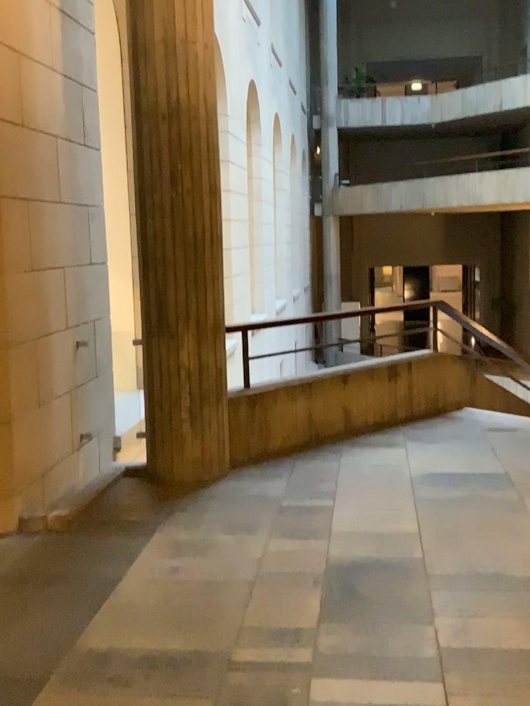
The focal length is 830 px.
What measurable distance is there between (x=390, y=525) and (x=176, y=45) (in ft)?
9.86

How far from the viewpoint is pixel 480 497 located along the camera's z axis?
4658 mm

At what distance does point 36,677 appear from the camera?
298 centimetres

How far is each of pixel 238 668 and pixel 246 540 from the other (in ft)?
3.94

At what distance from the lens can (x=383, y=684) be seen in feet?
9.34

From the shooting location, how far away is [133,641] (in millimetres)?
3195

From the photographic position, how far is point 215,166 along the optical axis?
4955 millimetres

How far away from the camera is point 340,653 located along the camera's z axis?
10.1 feet

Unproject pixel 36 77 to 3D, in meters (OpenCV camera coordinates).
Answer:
(-1.24, -1.50, 4.48)

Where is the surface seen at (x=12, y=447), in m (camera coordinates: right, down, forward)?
(-1.31, 0.49, 4.40)

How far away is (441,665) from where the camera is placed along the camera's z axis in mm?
2950

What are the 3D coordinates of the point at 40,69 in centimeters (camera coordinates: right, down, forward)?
(-122, -154, 450)

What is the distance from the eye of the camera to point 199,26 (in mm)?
4813

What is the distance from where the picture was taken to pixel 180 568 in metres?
3.85

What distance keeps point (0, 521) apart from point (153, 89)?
8.51 feet
